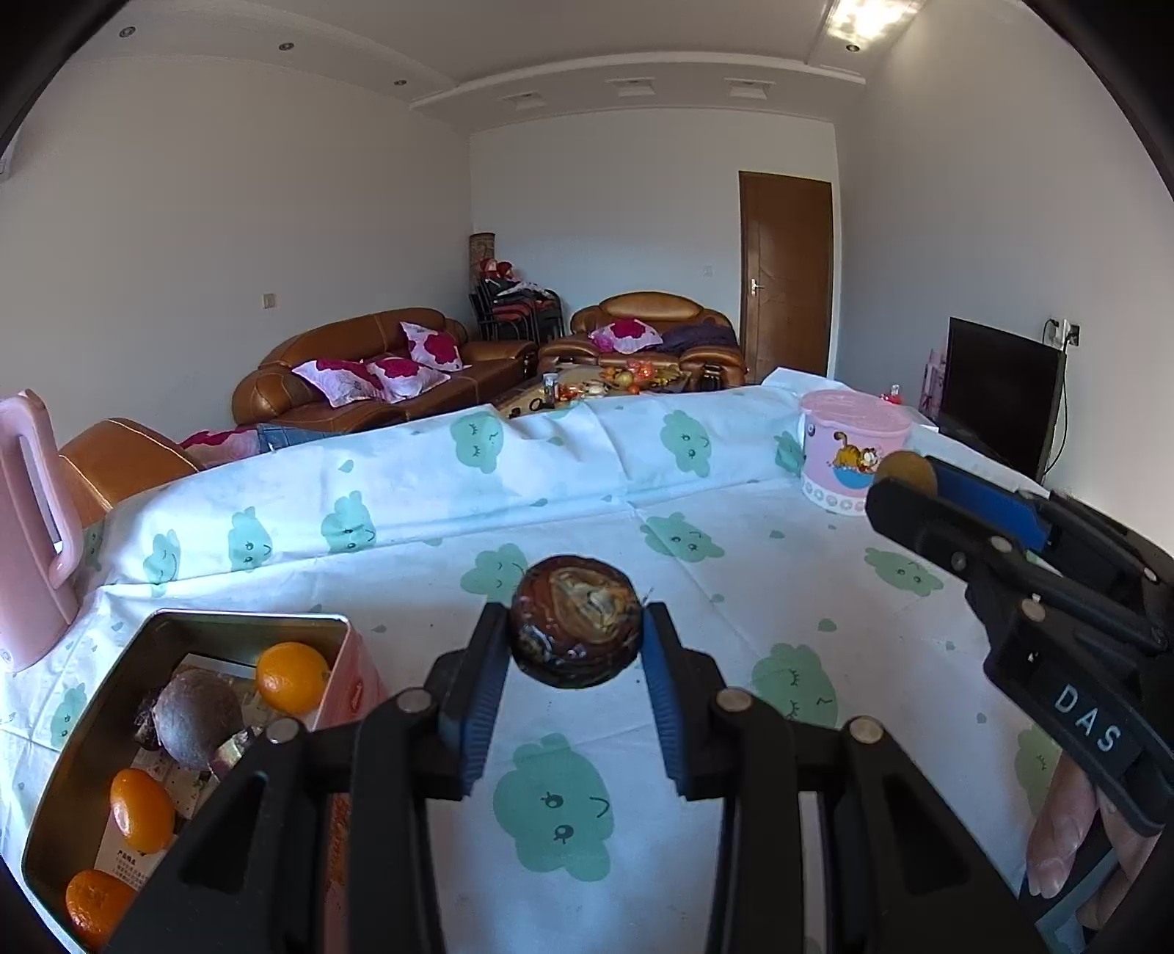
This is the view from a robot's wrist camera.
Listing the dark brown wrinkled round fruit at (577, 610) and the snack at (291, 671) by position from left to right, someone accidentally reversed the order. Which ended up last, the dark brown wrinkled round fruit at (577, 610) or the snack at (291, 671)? the snack
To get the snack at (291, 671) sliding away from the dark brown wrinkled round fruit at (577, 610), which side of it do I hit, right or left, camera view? right
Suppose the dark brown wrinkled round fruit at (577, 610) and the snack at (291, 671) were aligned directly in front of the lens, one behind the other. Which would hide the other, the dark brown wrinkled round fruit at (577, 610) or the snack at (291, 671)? the dark brown wrinkled round fruit
